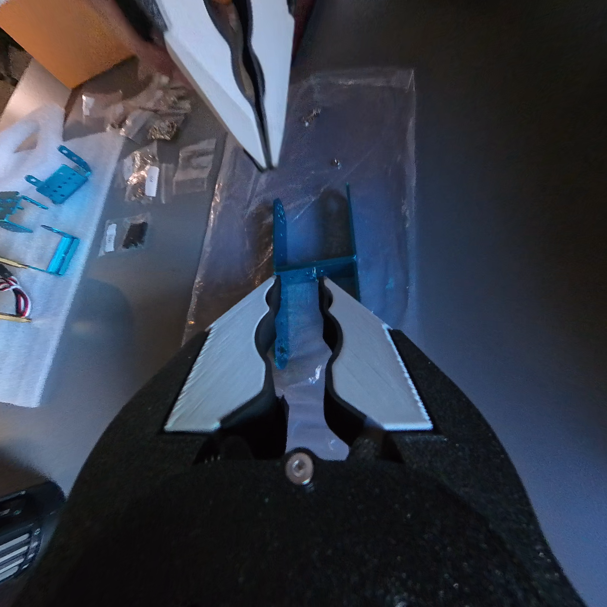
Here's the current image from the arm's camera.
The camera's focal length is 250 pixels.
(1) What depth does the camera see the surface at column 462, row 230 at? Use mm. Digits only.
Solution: 171
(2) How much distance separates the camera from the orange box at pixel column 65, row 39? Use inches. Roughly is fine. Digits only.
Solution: 13
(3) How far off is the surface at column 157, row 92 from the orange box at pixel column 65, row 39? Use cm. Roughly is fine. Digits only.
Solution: 15
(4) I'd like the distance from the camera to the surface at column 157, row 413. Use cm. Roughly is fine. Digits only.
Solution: 7
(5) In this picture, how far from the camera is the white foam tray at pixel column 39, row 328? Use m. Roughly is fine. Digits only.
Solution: 0.25
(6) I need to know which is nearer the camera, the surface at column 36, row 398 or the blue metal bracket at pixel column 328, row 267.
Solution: blue metal bracket at pixel column 328, row 267
